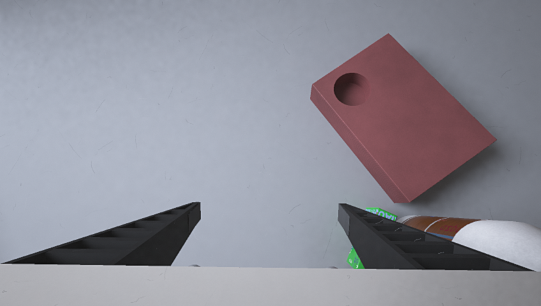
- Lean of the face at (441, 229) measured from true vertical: 0°
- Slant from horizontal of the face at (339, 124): 90°
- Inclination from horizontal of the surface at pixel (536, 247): 66°
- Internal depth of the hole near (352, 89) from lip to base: 1.9 centimetres
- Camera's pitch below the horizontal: 76°
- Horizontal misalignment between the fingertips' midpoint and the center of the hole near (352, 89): 13.7 centimetres
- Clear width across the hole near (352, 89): 3.6 centimetres
